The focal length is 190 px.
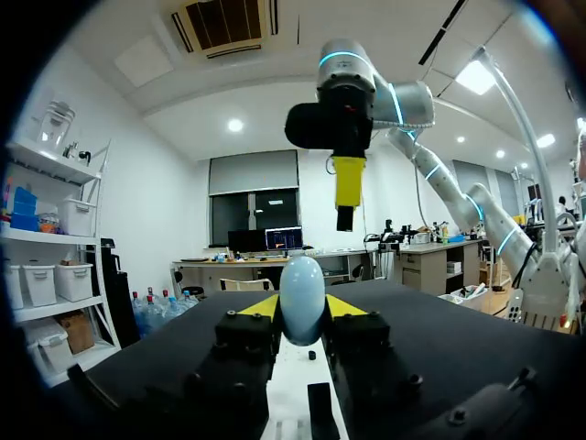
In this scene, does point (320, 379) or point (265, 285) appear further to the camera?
point (265, 285)

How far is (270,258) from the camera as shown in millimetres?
2478

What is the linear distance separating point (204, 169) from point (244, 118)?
57.79 inches

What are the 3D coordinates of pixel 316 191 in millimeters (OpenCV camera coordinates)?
(234, -528, 3093)

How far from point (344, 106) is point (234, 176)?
10.510 feet

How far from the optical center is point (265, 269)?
2388mm

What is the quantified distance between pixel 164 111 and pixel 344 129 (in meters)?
2.41

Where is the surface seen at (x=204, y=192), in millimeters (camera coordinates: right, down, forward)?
(-1688, -550, 3018)

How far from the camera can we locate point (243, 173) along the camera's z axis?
3106 millimetres

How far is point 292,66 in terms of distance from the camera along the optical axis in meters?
1.38

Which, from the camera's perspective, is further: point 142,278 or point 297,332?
point 142,278

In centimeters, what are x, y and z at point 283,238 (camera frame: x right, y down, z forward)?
(-26.3, 21.4, 273.4)

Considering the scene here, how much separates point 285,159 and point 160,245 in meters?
2.36

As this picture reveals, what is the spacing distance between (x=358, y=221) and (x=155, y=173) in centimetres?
310.3

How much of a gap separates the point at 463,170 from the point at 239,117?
4400mm

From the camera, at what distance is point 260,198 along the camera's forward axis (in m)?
3.15

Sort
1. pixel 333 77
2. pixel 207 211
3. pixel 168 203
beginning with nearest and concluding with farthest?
pixel 333 77
pixel 168 203
pixel 207 211

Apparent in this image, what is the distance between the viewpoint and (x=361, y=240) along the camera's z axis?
9.759 ft

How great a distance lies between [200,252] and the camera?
2.89m

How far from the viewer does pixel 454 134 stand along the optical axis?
216.8 centimetres

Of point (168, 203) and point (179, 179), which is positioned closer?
point (168, 203)

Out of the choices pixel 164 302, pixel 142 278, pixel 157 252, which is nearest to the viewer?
pixel 164 302

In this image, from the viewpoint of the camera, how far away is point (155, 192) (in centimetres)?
194.0
